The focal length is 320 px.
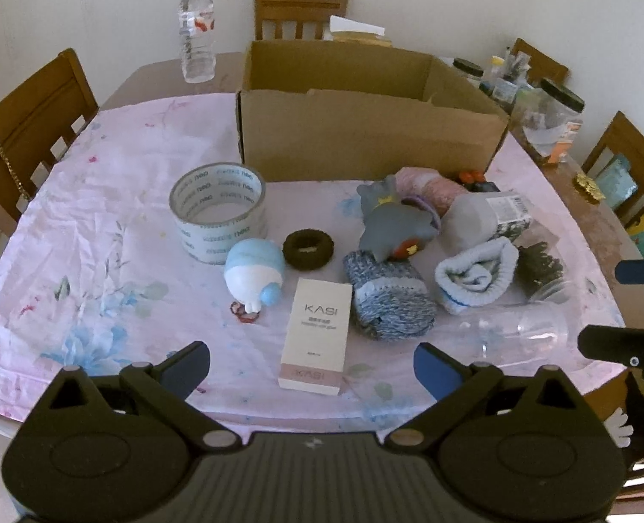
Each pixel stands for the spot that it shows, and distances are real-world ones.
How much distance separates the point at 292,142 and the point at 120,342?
23.3 centimetres

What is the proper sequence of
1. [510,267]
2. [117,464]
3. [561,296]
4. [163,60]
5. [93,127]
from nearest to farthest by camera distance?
[117,464]
[510,267]
[561,296]
[93,127]
[163,60]

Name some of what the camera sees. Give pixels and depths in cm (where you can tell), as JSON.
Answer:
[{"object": "KASI carton", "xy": [317, 336], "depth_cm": 20.3}, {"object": "dark ring", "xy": [308, 248]}, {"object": "white sock roll", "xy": [475, 276], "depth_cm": 21.1}, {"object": "tape roll", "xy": [218, 212], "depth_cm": 29.6}, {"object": "open cardboard box", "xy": [359, 123], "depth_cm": 27.9}, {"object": "clear cup", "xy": [526, 328]}]

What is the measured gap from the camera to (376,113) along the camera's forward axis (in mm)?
270

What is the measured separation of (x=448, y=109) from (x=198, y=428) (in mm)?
319

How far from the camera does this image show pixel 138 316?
0.719 ft

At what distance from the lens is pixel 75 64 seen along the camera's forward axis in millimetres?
406

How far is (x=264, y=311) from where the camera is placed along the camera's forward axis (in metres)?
0.24

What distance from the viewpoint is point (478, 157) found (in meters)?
0.33

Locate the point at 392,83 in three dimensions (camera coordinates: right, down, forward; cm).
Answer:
(11.5, -28.6, 44.7)

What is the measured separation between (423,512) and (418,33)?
1623mm

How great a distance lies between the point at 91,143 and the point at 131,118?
78mm

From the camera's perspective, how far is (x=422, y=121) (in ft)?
0.92

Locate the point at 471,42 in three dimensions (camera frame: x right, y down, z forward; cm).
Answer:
(74.2, -108.0, 116.3)

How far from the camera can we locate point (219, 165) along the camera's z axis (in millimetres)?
270

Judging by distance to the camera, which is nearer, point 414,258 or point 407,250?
point 407,250

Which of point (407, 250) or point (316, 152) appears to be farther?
point (316, 152)

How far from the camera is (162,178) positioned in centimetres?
31.8
